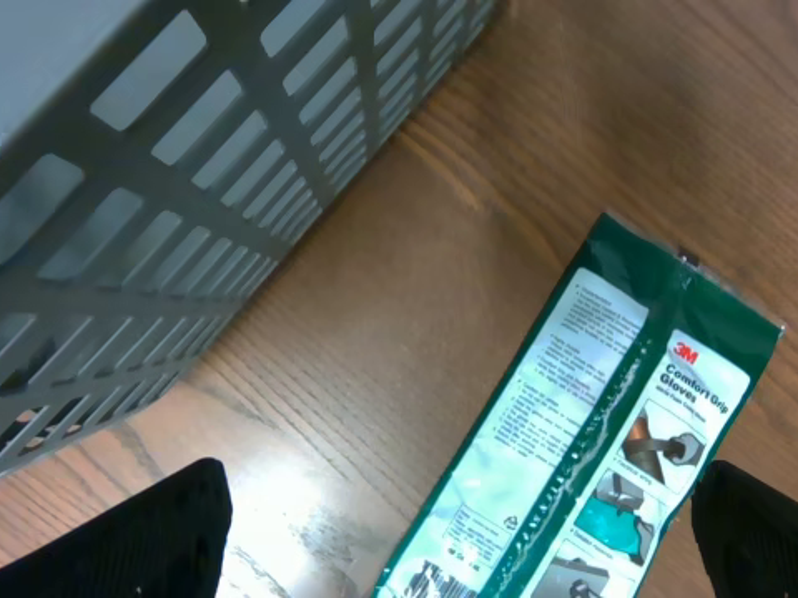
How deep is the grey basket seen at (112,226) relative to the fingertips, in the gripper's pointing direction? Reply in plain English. I'd say 0.050 m.
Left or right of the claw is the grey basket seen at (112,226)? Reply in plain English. Left, no doubt.
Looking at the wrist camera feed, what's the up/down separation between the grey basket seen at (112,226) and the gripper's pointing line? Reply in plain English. Just 0.032 m up.
